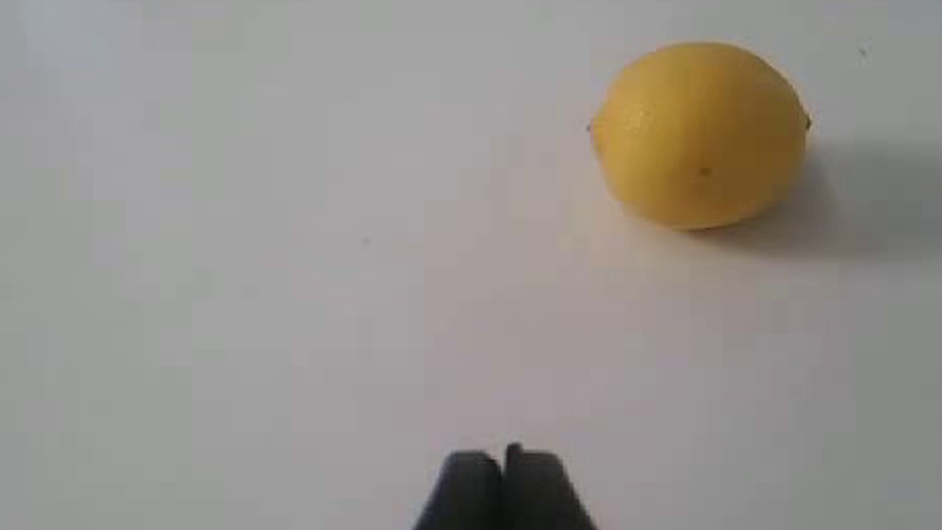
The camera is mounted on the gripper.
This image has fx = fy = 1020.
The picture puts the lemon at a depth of 28.1 cm.
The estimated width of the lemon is 6.0 cm.
